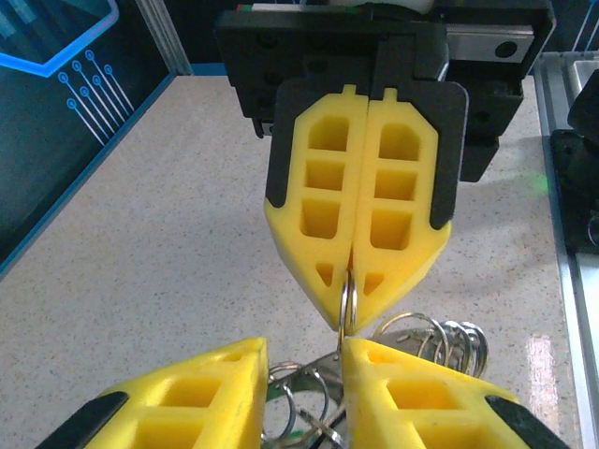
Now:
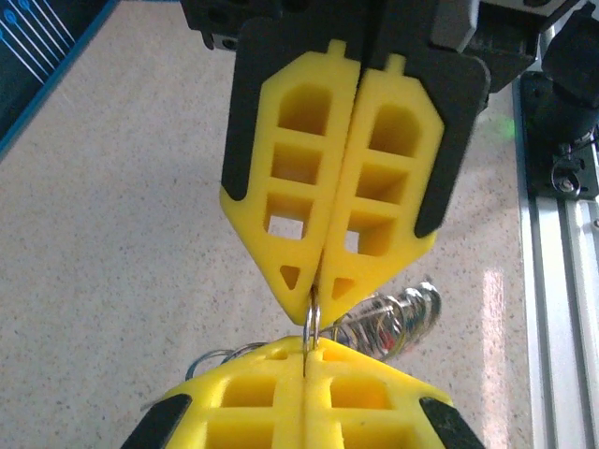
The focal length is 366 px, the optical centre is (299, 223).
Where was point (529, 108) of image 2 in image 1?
[561, 165]
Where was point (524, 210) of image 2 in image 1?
[564, 266]
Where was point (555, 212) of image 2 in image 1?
[597, 269]
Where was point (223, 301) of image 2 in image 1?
hidden
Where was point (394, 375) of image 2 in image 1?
on the gripper
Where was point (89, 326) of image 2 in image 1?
[118, 370]
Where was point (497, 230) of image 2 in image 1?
[534, 286]
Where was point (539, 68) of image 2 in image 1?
[568, 126]
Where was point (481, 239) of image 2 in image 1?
[517, 296]
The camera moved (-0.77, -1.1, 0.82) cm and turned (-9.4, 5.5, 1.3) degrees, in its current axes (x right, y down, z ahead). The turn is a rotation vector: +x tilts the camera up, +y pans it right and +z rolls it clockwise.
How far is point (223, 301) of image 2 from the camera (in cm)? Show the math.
Match in image 1: hidden, so can't triangulate
Depth ~ 39.2 cm
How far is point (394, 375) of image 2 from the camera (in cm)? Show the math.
Match in image 1: it moves with the camera, so can't triangulate
Depth ~ 7.0 cm
